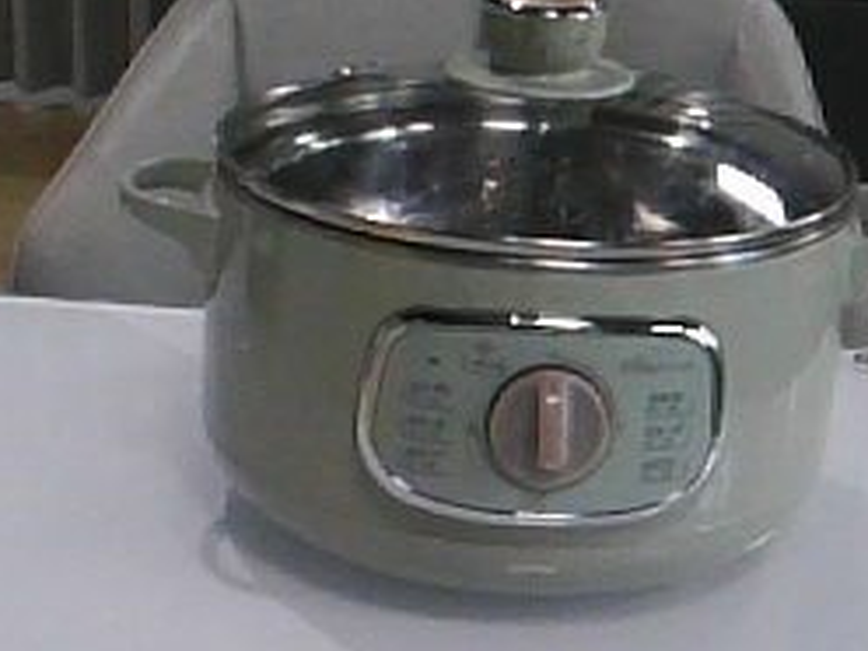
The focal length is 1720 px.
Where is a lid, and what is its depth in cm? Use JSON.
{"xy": [288, 148], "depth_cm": 65.5}
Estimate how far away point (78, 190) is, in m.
0.950
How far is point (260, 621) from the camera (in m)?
0.610
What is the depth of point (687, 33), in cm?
98.6
